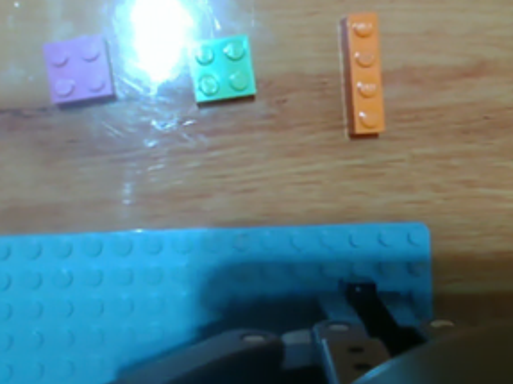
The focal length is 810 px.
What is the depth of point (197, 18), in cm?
22.1
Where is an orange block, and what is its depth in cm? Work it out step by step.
Position in the image: (358, 25)
Endpoints: (358, 15), (366, 134)
Span in the image = √((366 - 358)² + (134 - 15)²) = 119 px
Physical span ≈ 3.2 cm
Depth = focal length × physical span / span in the image = 810 × 3.2 / 119 = 21.8 cm
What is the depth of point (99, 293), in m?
0.216
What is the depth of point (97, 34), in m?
0.211
